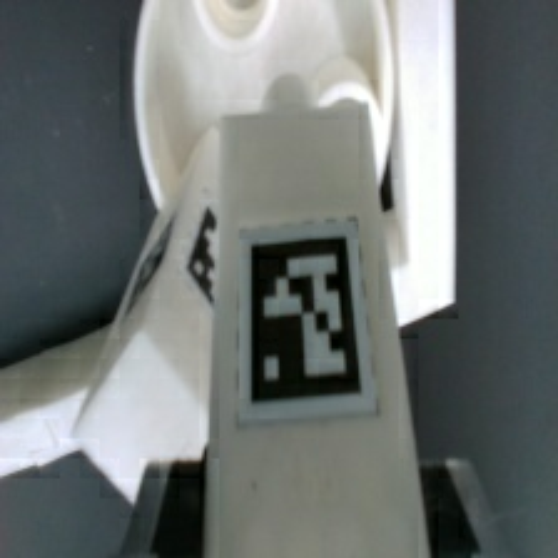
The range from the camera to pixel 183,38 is 16.8 centimeters.
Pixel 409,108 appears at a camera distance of 15.5 centimeters.
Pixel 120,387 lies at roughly 12.0 centimeters from the camera.
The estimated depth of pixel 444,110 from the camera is 15.5 centimeters.
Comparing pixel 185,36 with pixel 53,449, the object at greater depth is pixel 53,449.
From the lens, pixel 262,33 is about 15.5 centimeters away.
